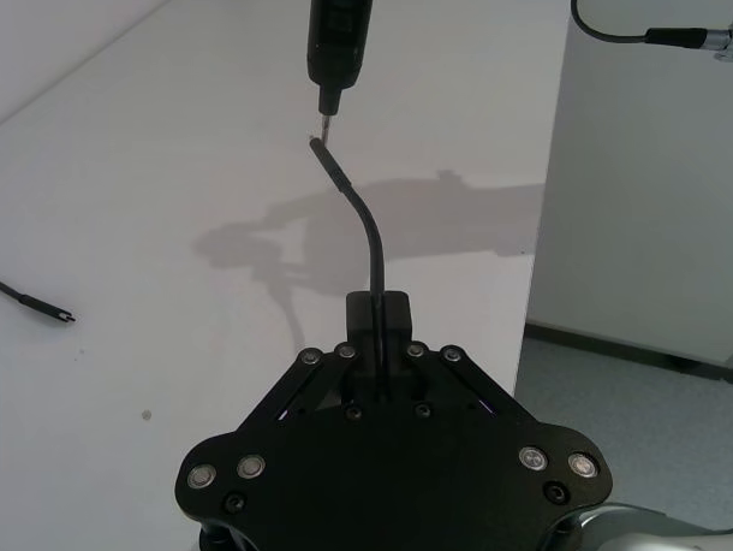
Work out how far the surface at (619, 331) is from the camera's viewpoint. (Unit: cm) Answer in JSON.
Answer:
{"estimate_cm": 132.2}
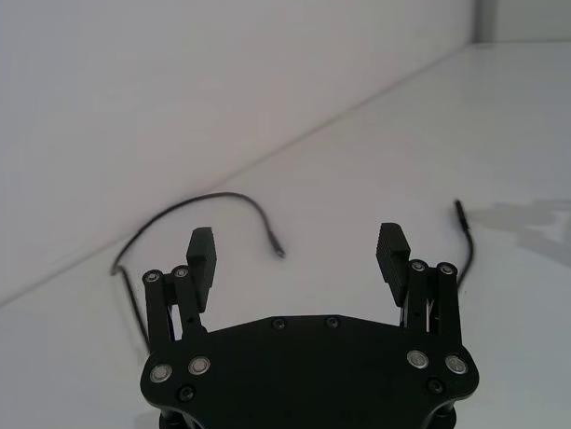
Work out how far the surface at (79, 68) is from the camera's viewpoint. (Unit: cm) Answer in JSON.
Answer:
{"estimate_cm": 36.9}
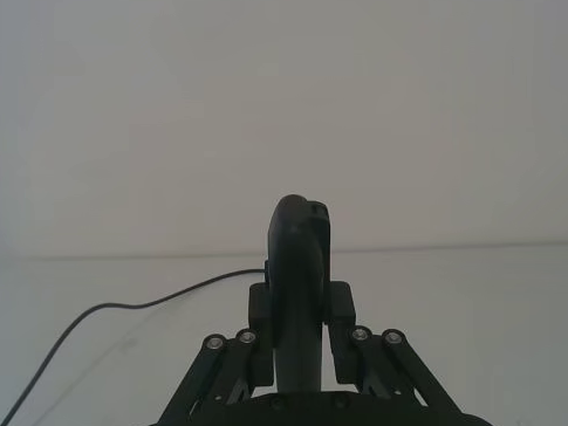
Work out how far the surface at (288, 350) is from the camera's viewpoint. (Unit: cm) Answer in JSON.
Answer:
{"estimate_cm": 16.1}
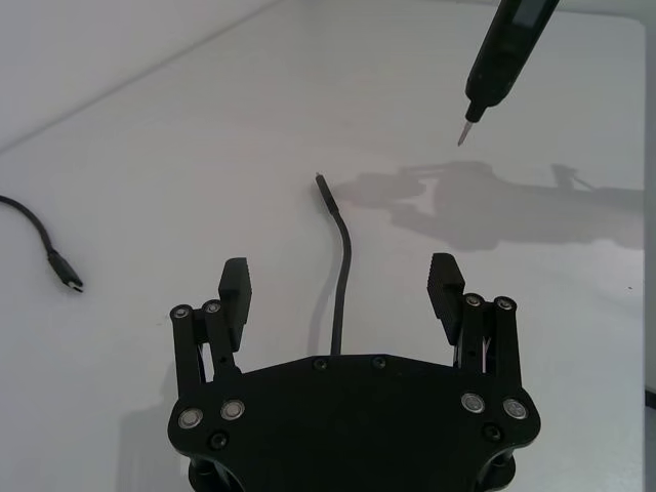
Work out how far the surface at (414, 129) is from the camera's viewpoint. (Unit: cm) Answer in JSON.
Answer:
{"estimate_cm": 37.4}
